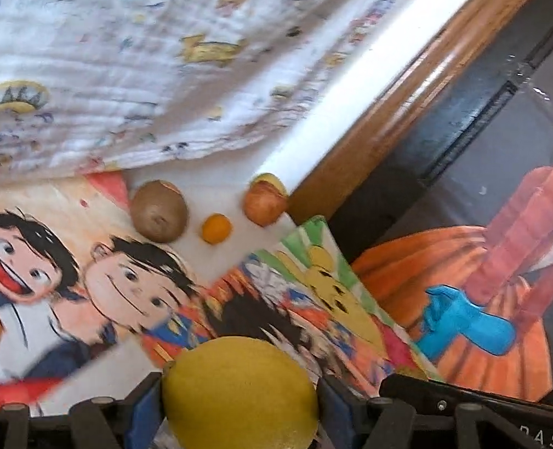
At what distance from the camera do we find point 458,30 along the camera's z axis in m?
0.583

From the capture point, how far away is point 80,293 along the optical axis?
0.767 ft

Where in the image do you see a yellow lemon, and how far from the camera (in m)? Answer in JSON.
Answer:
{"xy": [241, 405], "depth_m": 0.115}

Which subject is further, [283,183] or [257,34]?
[283,183]

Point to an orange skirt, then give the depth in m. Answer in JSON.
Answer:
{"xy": [430, 262], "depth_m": 0.851}

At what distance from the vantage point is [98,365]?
0.189m

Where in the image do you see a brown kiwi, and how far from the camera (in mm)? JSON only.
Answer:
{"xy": [159, 217], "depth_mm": 322}

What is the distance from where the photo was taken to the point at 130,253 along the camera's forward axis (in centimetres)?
31.0

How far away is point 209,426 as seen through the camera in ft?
0.373

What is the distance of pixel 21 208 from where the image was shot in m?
0.241

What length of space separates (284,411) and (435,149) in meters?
0.818

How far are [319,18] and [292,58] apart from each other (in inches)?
2.15

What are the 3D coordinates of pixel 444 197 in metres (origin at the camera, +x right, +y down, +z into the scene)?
(0.364, -0.067, 0.831)

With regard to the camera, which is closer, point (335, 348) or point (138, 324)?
point (138, 324)

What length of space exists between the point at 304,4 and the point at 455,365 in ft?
2.792

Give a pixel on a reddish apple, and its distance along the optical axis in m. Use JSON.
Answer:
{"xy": [264, 203], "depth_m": 0.568}

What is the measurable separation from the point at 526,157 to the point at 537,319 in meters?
0.368

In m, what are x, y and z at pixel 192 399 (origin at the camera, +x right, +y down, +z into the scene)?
(-0.026, 0.054, 0.117)

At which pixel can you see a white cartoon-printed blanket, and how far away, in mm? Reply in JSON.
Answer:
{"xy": [47, 41], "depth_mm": 154}

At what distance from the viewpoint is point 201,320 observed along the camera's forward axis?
0.303 metres

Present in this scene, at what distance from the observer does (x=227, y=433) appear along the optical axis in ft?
0.370

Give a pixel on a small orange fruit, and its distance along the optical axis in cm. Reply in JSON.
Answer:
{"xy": [217, 228], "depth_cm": 42.1}
